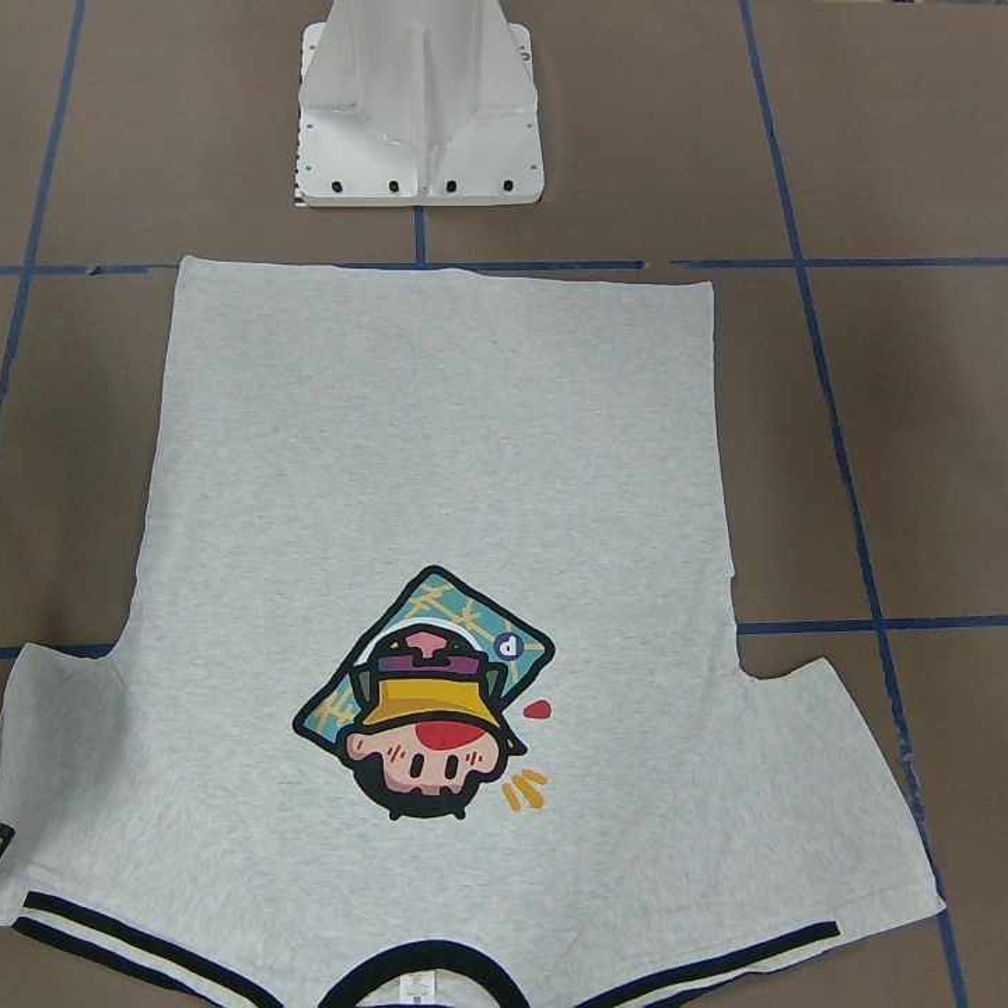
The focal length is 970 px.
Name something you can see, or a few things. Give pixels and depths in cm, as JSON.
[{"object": "grey cartoon print t-shirt", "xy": [426, 682], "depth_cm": 81.5}]
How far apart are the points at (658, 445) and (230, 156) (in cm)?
56.9
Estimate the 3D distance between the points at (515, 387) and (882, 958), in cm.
57.5
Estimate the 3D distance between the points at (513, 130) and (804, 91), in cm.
35.4
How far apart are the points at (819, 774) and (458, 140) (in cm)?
73.6
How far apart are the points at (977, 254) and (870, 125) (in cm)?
20.6
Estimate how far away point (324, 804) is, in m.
0.77
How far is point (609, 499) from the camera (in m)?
0.90
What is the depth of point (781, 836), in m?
0.78
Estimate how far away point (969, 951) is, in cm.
75.1
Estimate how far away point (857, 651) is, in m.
0.85
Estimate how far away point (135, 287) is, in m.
0.97
